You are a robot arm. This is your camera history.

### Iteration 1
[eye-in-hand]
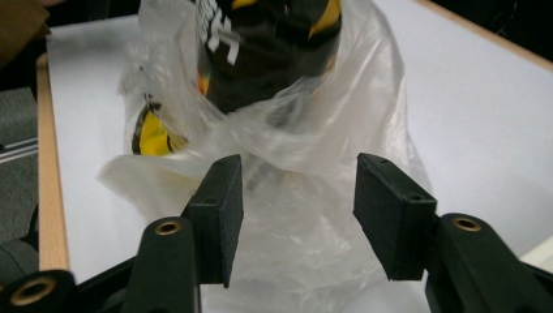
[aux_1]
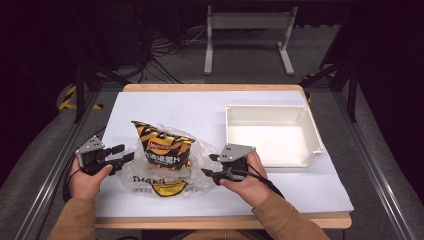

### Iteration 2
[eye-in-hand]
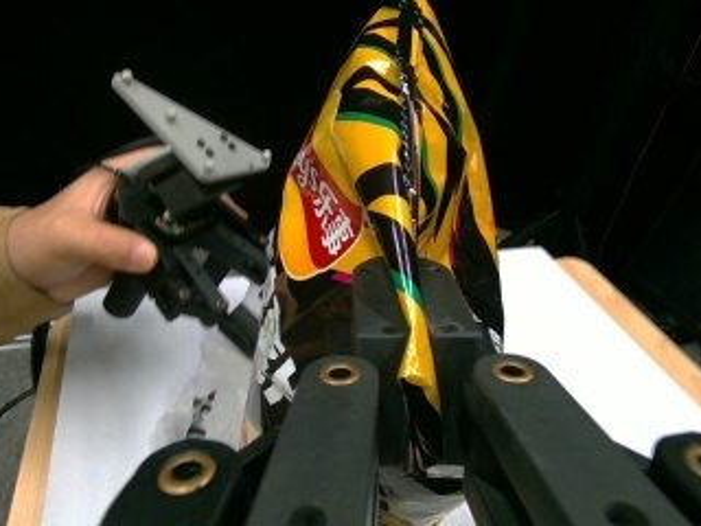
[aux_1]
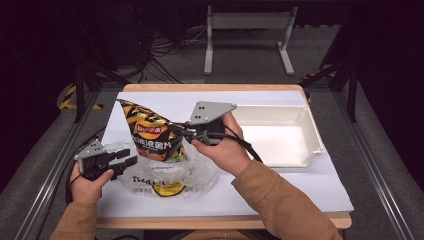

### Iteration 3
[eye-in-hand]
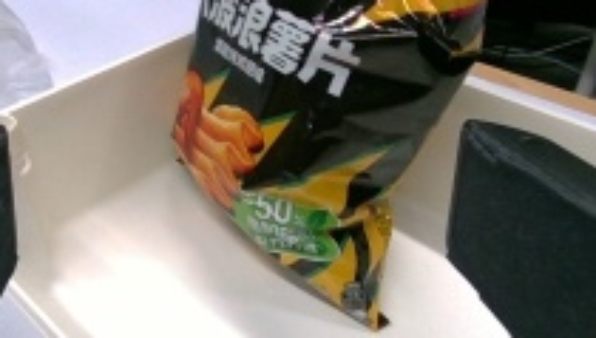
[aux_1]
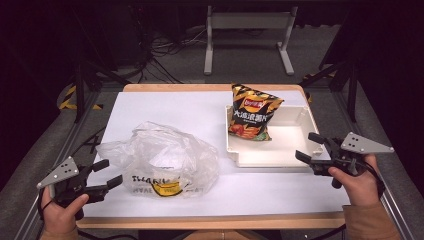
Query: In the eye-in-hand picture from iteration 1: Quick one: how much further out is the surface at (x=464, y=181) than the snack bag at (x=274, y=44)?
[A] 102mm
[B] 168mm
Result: [A] 102mm
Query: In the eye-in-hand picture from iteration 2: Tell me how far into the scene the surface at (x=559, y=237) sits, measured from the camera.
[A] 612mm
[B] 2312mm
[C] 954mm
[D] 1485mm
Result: [D] 1485mm
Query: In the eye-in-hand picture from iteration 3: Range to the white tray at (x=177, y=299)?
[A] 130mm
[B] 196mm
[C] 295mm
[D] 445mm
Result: [C] 295mm
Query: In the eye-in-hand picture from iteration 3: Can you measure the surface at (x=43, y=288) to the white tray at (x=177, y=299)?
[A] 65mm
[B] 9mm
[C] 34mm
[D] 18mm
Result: [A] 65mm
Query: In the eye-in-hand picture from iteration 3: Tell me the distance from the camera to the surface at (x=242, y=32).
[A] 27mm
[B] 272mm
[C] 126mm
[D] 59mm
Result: [B] 272mm
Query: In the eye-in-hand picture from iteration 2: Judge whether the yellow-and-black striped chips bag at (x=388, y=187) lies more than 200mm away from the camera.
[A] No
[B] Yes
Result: [A] No
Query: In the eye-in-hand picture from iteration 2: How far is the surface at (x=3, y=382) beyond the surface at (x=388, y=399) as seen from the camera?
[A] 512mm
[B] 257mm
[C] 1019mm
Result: [C] 1019mm
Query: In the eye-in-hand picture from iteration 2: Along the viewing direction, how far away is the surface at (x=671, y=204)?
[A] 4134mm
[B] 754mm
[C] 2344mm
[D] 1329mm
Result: [D] 1329mm
